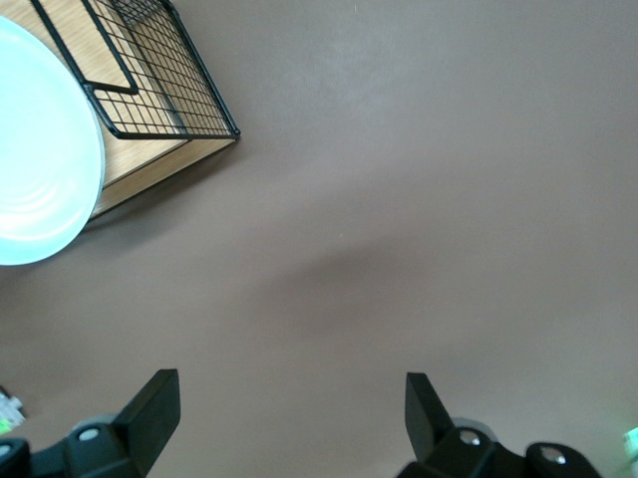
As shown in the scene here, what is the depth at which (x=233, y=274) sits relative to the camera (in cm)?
49.6

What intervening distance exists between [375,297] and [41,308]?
0.459 metres

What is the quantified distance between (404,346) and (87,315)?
0.433 m

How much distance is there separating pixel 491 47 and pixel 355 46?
0.144 metres

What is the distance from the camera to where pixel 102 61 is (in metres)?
0.283

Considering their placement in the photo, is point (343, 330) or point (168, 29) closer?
point (168, 29)

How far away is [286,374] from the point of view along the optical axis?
0.529m

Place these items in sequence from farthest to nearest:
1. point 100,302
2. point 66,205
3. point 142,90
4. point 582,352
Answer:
1. point 100,302
2. point 582,352
3. point 66,205
4. point 142,90

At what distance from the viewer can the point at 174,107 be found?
0.307 meters

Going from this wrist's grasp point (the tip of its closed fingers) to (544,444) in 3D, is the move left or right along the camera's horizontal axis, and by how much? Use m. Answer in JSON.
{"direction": "right", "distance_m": 0.070}

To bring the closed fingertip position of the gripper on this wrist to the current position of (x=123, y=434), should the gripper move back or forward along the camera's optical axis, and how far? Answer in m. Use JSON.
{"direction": "back", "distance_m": 0.051}

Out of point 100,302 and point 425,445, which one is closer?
point 425,445

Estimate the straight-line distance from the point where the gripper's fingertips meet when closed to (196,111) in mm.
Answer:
277

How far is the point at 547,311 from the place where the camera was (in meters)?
0.476

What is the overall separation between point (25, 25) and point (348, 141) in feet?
0.978

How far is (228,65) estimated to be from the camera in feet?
1.413

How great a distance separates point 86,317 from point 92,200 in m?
0.306

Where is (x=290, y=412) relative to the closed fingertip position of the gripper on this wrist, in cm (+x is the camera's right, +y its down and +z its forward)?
(-3.3, 18.5, 38.1)

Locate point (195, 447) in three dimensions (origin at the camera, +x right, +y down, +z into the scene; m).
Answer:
(-0.189, 0.311, 0.574)

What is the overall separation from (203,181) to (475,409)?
1.530 feet

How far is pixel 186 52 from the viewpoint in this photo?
41.6cm

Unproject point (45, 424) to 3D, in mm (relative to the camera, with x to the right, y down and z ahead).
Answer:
(-421, 281, 583)

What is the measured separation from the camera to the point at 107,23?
26.6 centimetres

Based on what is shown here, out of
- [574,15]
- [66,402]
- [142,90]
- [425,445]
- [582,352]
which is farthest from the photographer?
[66,402]

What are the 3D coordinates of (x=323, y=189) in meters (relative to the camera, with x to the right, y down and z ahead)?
(0.002, -0.060, 0.458)

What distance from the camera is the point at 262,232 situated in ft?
1.570
